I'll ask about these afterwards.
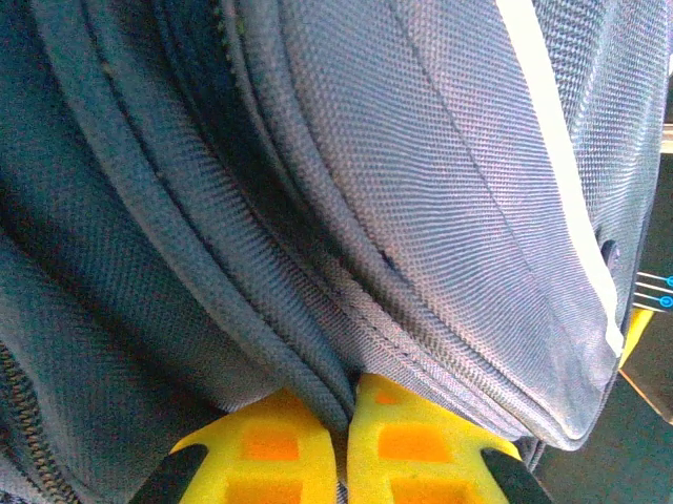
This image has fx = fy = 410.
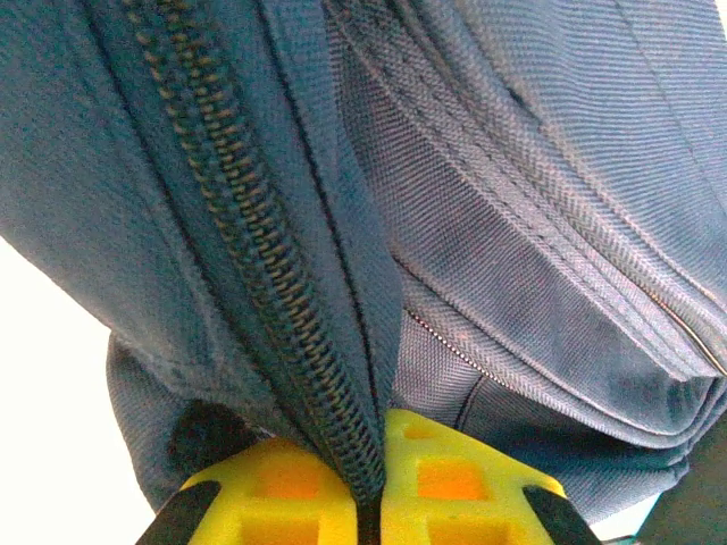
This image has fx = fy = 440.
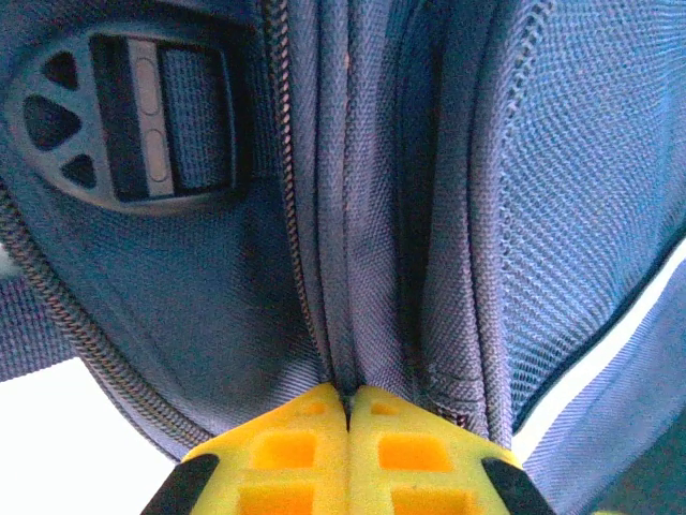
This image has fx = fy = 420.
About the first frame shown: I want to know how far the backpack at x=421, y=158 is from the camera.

7.6 cm

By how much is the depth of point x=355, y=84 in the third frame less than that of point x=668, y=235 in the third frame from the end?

63.3 cm

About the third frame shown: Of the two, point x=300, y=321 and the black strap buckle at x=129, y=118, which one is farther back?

point x=300, y=321

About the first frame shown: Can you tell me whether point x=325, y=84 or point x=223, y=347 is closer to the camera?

point x=325, y=84

